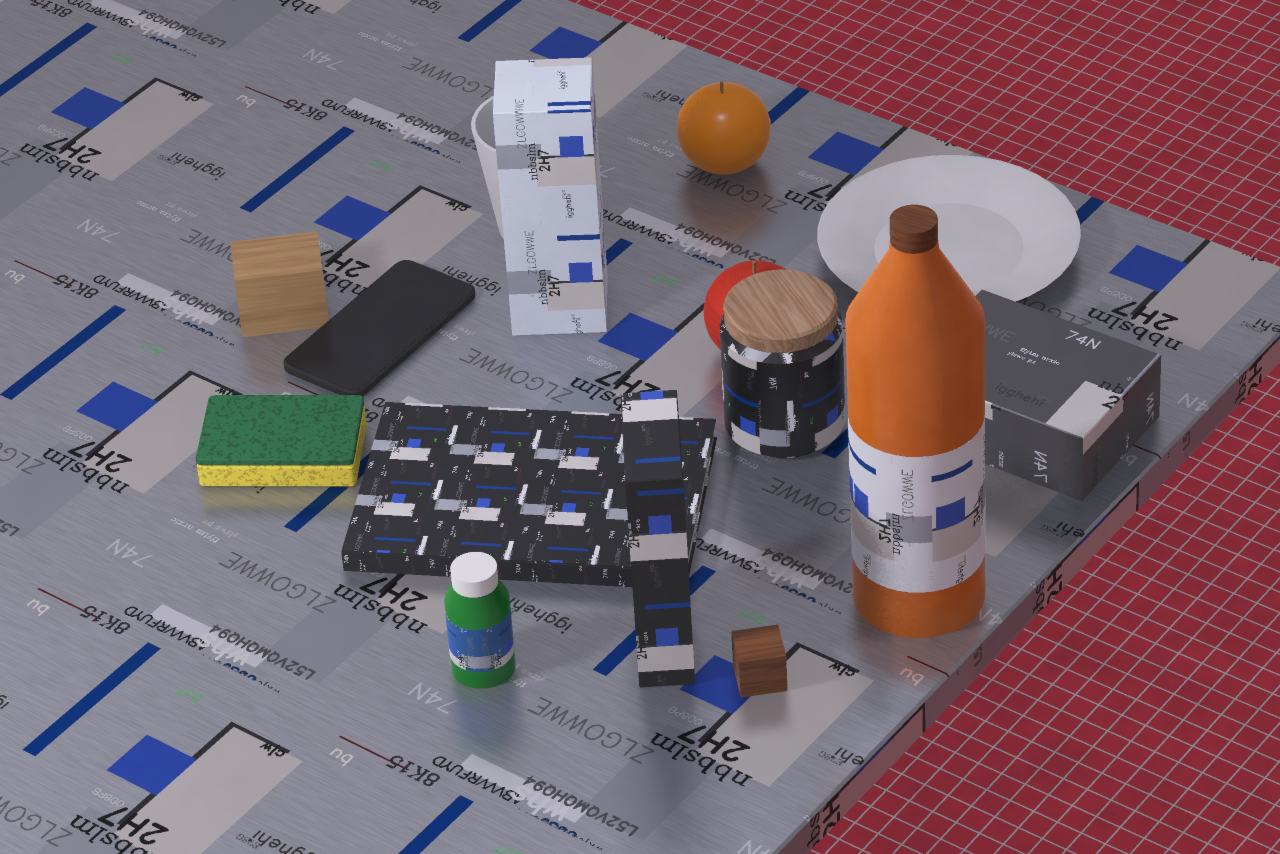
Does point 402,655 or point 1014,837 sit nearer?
point 402,655

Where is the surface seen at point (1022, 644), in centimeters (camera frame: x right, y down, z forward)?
(36.4, 20.7, 423.0)

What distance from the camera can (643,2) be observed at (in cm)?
510.6

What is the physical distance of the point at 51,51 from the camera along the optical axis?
11.496ft

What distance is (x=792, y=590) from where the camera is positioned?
9.727 ft

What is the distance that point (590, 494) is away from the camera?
302.5 cm

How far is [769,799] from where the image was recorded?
281.2cm

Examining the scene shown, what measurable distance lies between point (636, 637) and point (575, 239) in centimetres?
38.1

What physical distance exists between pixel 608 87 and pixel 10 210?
1.535 feet

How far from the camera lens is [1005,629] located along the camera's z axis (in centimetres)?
294.2

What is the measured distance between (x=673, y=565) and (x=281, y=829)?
0.983 feet

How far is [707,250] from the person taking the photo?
326.0 centimetres

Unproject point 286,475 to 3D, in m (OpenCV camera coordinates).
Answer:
(-0.244, 0.033, 3.066)

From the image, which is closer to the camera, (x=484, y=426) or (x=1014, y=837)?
(x=484, y=426)

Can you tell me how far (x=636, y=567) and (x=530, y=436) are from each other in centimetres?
26.9

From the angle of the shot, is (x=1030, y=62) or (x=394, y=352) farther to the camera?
(x=1030, y=62)

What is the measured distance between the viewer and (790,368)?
301.4cm
